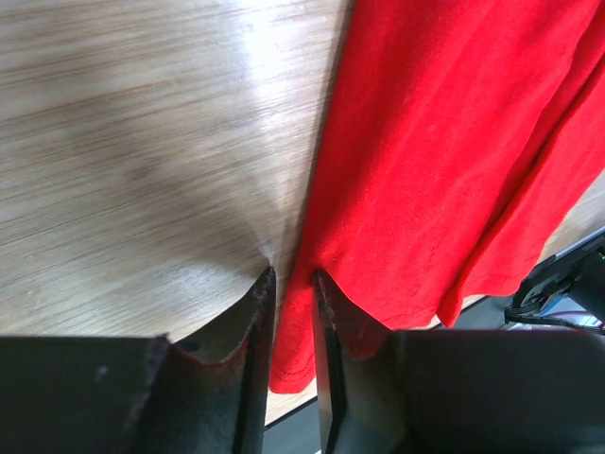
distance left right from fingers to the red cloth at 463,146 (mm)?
75 millimeters to the right
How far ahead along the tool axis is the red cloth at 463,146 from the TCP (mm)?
50 millimeters
